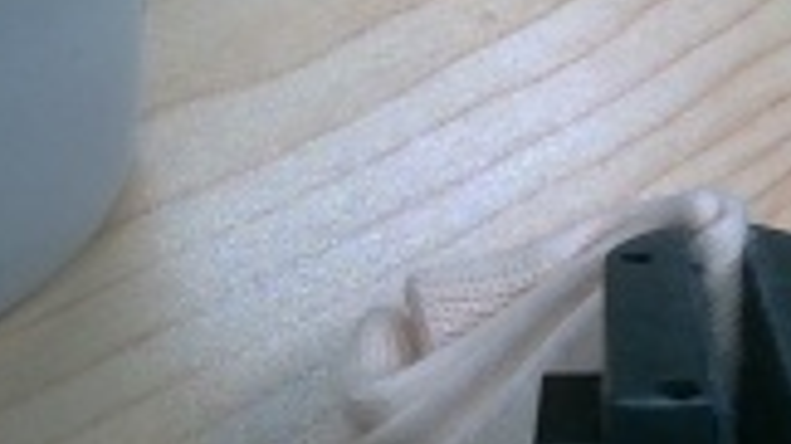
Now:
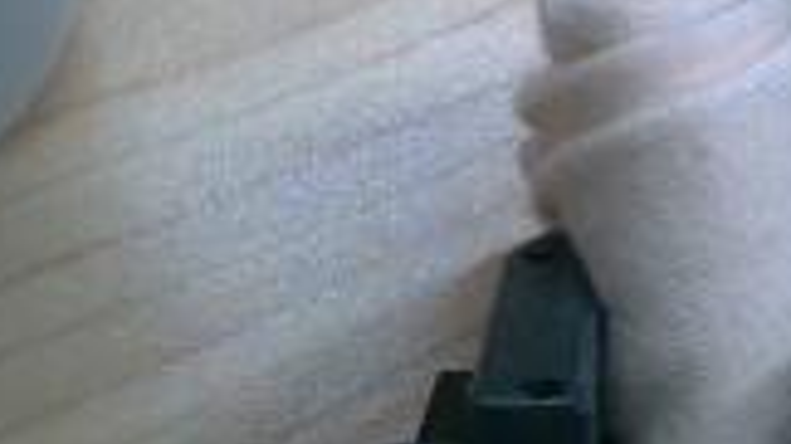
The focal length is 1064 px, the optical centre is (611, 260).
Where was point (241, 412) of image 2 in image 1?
out of view
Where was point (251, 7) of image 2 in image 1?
[272, 121]
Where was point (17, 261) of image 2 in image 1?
[102, 343]
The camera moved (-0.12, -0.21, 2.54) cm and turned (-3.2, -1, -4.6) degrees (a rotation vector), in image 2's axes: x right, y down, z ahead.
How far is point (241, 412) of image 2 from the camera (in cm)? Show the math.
Same point in image 1: out of view, so can't triangulate
Depth ≈ 10.5 cm
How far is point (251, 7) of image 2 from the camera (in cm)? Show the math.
Same point in image 1: (272, 121)
Lens distortion: small
Corrected for the turn = (272, 121) rotated by (3.2, 1, 4.6) degrees = (304, 35)
Disparity in x = 304 - 251 = 53 px
Pixels from centre = 304 - 611 = -307 px
Depth = (focal length * move right - pixels from centre * move ahead) / disparity = (1064 * (-0.12) - (-307) * 2.54) / 53 = (-127.68 - (-779.78)) / 53 = 652.1 / 53 = 12.3 cm
